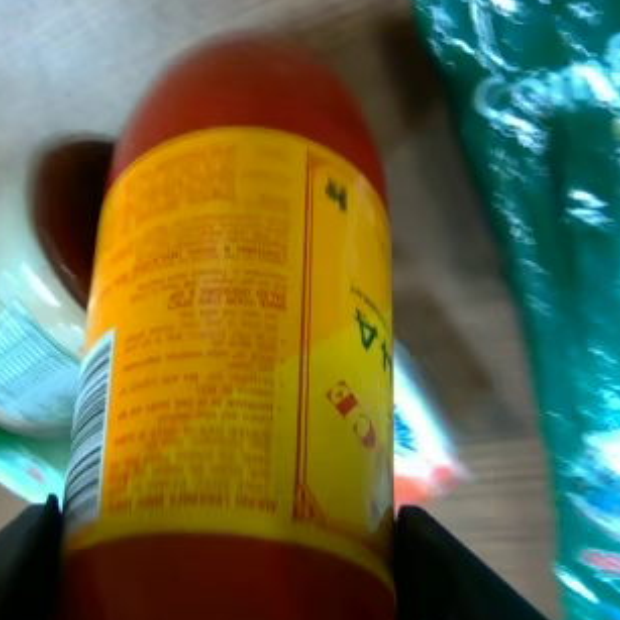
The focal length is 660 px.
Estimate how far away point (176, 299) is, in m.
0.09
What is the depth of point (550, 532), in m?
0.20
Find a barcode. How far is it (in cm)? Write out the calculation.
Location: (95, 368)
Opposite edges: (80, 525), (96, 343)
Span in the image = sqrt((96 - 80)^2 + (525 - 343)^2) = 183 px
Real span ≈ 2.5 cm
Distance from the camera = focal length * real span / span in the image = 660 * 2.5 / 183 = 9.0 cm
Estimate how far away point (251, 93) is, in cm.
10.0
